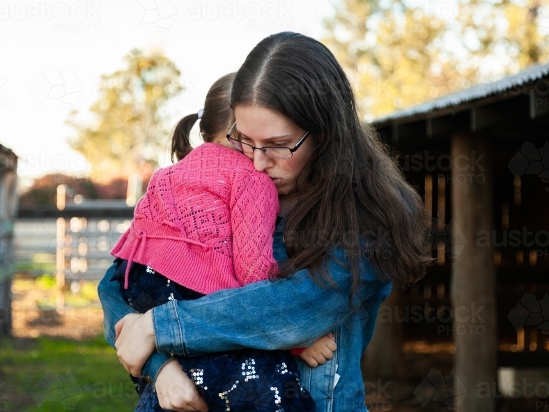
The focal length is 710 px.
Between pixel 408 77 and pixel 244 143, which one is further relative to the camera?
pixel 408 77

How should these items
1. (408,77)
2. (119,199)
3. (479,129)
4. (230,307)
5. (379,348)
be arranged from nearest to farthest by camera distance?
(230,307)
(479,129)
(379,348)
(408,77)
(119,199)

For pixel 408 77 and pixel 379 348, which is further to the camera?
pixel 408 77

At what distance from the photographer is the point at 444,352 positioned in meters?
8.66

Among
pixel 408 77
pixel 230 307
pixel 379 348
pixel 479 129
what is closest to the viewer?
pixel 230 307

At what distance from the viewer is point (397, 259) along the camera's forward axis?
5.48 ft

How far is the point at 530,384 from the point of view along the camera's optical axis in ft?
20.8

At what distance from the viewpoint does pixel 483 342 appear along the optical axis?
5431 millimetres

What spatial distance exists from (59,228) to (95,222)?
193 cm

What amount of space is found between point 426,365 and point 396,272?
6.58 m

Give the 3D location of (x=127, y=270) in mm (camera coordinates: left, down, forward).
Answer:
(349, 154, 1702)

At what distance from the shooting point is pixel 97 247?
45.3 ft

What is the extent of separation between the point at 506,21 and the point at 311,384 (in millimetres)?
15195

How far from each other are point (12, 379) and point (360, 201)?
570cm

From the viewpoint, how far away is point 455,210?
18.1ft

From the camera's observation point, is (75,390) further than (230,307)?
Yes

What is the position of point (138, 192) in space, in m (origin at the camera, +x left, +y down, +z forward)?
(3.00, -0.31, 15.83)

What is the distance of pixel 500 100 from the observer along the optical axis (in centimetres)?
437

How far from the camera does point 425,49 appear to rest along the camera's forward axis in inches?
724

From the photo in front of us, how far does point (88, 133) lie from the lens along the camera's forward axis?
23.0 metres

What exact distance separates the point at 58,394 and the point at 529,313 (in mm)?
4890

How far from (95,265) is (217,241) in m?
12.7

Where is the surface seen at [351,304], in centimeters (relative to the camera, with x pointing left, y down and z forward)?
(-18, 23, 165)
